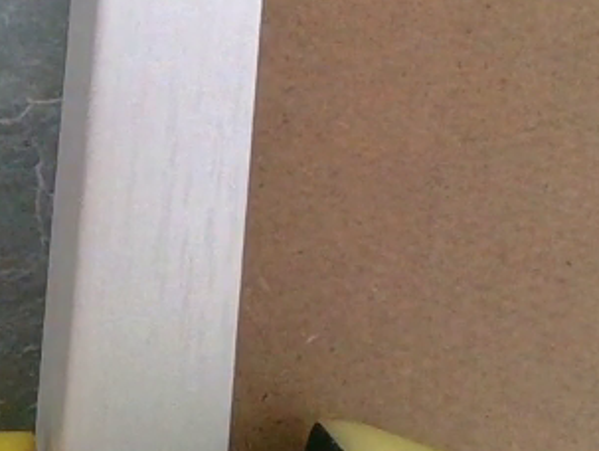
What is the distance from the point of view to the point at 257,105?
104 millimetres

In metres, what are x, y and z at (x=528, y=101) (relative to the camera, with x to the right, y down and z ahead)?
(0.033, -0.018, 0.120)

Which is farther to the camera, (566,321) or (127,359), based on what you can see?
(566,321)

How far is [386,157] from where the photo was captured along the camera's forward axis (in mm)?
111

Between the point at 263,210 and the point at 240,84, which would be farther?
the point at 263,210

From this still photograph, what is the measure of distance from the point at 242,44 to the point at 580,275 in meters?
0.068

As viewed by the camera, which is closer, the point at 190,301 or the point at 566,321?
the point at 190,301

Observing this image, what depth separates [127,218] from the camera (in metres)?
0.079

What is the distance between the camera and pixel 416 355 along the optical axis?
11.4 cm

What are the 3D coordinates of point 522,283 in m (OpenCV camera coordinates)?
(0.032, 0.008, 0.120)

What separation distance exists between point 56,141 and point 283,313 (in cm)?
3.8

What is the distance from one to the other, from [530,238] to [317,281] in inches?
1.35

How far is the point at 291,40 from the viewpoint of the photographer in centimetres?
10.6

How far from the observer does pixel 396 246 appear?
0.112m

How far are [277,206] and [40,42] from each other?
39 millimetres

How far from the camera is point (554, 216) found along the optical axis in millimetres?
122

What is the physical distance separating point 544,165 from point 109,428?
76mm

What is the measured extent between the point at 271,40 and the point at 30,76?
0.033 m

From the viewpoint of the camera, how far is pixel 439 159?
11.5 cm

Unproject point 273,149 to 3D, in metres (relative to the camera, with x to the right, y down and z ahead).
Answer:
(-0.004, -0.010, 0.105)

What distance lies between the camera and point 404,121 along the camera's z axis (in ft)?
0.368
